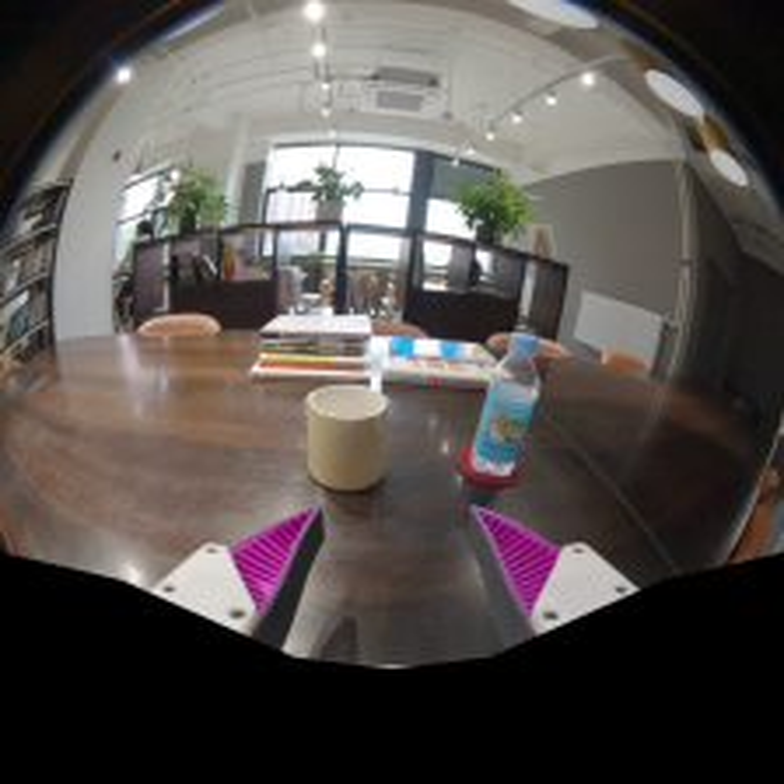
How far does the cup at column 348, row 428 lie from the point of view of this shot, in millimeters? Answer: about 284 mm
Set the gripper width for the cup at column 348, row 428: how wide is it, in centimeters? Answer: about 7.4 cm
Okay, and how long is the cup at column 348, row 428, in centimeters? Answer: about 11.3 cm
